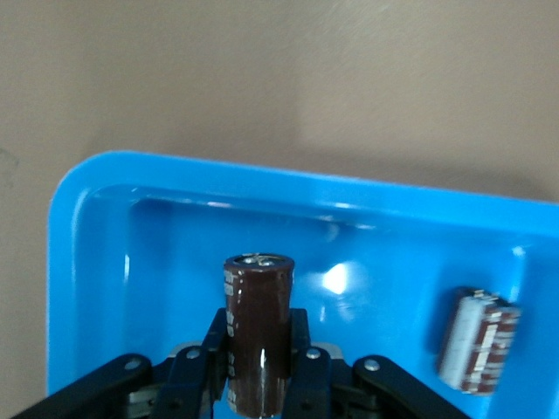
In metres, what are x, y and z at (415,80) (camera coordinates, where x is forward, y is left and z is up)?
(0.169, -0.067, 0.067)

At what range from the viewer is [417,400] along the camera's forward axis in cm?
9.4

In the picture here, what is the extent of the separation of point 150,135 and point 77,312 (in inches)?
3.72

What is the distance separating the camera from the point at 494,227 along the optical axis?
5.88 inches

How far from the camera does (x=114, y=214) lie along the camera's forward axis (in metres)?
0.170

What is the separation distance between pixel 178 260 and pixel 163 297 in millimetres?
23

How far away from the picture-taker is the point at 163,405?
8.5 cm

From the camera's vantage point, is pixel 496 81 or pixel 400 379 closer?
pixel 400 379

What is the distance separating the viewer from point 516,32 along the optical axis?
0.542 feet

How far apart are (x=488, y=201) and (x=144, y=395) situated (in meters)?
0.153

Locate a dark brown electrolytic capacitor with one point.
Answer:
(258,327)

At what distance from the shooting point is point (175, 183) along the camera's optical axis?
0.473 ft

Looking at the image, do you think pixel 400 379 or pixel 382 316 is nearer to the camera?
pixel 400 379

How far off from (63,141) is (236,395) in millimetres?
153

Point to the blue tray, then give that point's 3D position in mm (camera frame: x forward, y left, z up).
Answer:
[96, 263], at (168, 93, -25)

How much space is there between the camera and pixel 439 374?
174 millimetres

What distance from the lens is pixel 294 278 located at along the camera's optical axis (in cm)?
18.4

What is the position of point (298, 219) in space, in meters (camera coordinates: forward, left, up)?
(0.179, -0.008, -0.003)
